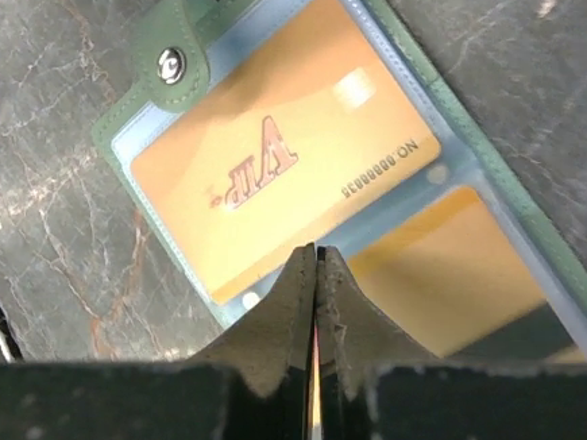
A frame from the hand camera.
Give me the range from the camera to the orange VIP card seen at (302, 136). 6.4 in
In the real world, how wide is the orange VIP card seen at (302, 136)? 2.1 in
